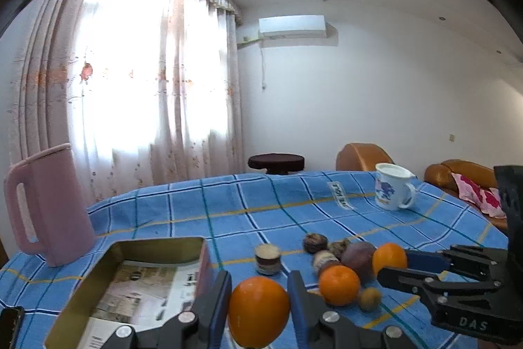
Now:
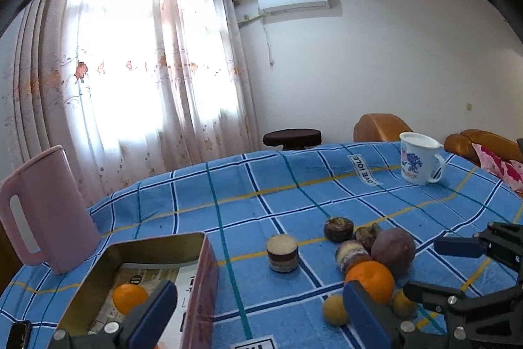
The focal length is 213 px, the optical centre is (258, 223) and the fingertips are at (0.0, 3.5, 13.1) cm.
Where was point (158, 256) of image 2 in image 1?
[158, 256]
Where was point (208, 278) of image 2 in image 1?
[206, 276]
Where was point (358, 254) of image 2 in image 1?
[331, 260]
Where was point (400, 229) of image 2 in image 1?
[367, 243]
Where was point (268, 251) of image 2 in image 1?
[256, 256]
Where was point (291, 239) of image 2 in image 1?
[276, 247]
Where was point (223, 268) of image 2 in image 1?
[216, 270]
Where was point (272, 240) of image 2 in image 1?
[259, 247]
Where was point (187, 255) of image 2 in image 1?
[184, 256]
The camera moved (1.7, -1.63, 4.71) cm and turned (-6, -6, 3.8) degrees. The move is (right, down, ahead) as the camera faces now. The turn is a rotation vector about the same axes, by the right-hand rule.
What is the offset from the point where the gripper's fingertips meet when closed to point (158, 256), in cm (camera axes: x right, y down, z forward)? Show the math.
Same point in image 1: (158, 256)
Lens distortion: small
With the camera's turn undone = (158, 256) rotated by (6, 6, -3.8) degrees = (187, 238)
Parallax in x = 187 − 158 = 29 px
Pixels from centre = 187 − 258 = -71 px
Depth = (focal length × move right − pixels from centre × move ahead) / parallax = (213 × 1.7 − (-71) × 4.71) / 29 = (362.1 − (-334.41)) / 29 = 696.51 / 29 = 24.0 cm
Right of the camera ≈ -12.4 cm
Down from the camera ≈ 4.1 cm
Offset = (right, down, depth) − fingertips = (-12.4, 4.1, 24.0) − (0.0, 3.5, 13.1) = (-12.4, 0.6, 10.9) cm
Would the fingertips close on that exact spot? no
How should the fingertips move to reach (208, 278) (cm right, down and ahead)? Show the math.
Same point in image 1: (206, 276)
Lens distortion: small
With the camera's turn undone = (206, 276) rotated by (6, 6, -3.8) degrees = (233, 255)
Parallax in x = 233 − 208 = 25 px
Pixels from centre = 233 − 258 = -25 px
Depth = (focal length × move right − pixels from centre × move ahead) / parallax = (213 × 1.7 − (-25) × 4.71) / 25 = (362.1 − (-117.75)) / 25 = 479.85 / 25 = 19.2 cm
Right of the camera ≈ -4.7 cm
Down from the camera ≈ 5.2 cm
Offset = (right, down, depth) − fingertips = (-4.7, 5.2, 19.2) − (0.0, 3.5, 13.1) = (-4.7, 1.7, 6.1) cm
Would the fingertips close on that exact spot? no
